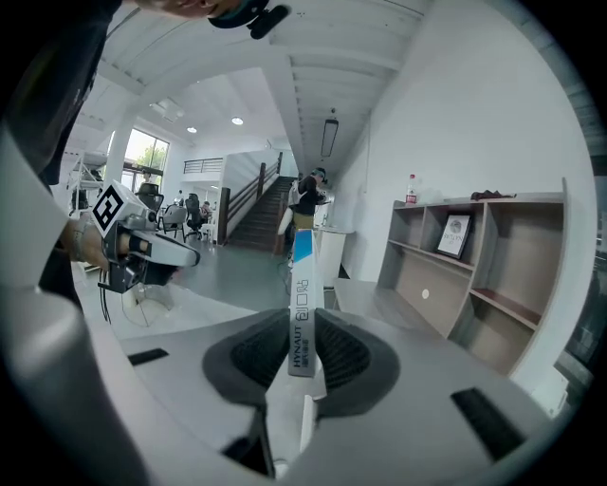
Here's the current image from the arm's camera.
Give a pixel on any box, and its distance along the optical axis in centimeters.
[301, 271], 13 centimeters
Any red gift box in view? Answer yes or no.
No
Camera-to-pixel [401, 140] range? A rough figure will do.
88 centimeters
